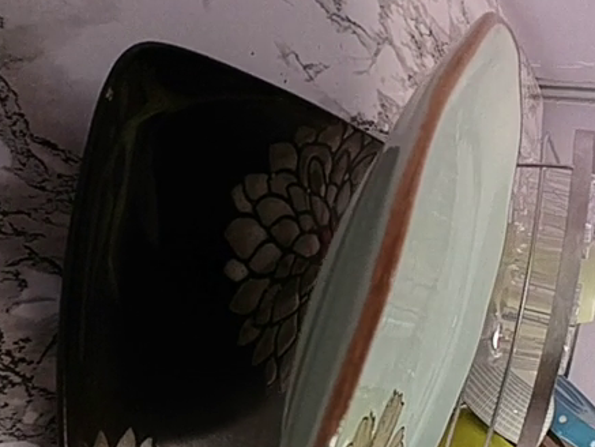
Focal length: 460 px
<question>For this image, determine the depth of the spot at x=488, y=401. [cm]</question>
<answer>Its depth is about 30.3 cm.</answer>
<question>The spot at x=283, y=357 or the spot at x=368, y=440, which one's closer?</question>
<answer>The spot at x=368, y=440 is the nearer one.</answer>
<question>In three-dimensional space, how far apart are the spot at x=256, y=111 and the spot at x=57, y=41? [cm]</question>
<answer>About 6.8 cm, straight-line.</answer>
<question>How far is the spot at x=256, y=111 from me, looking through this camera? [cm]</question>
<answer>It's 15.1 cm away.</answer>
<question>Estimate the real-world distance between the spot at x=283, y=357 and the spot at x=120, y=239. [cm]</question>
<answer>Estimated: 10.0 cm.</answer>
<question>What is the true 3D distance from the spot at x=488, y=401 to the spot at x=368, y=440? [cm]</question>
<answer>Around 21.7 cm.</answer>
